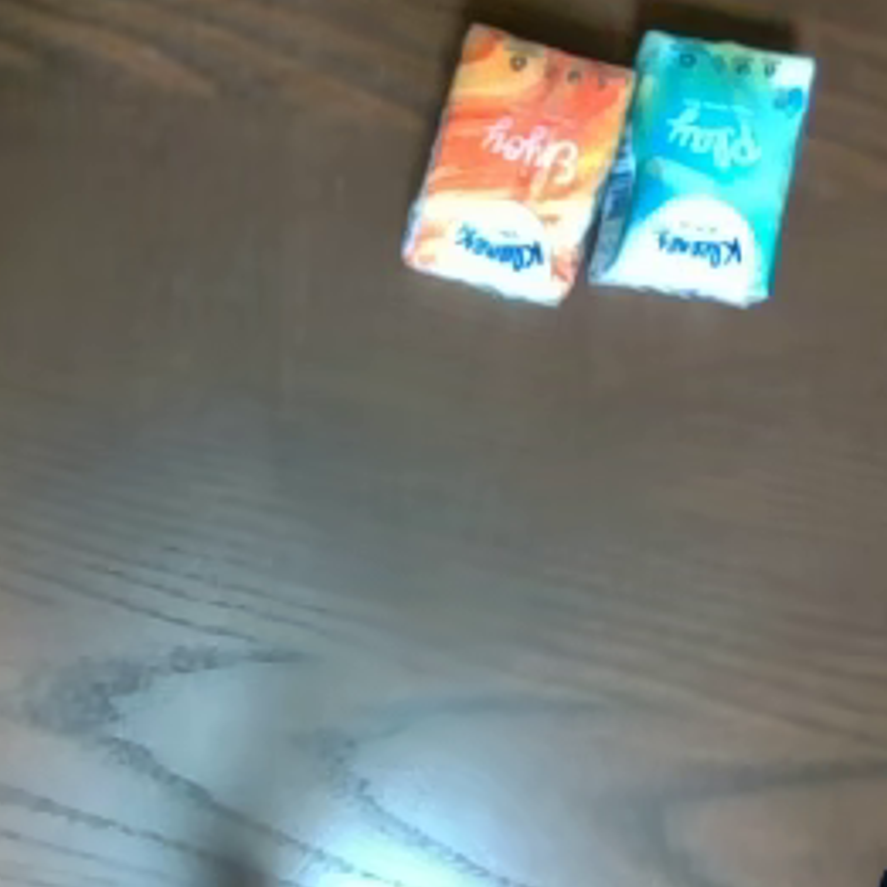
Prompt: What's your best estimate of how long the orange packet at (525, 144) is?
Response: 72 mm

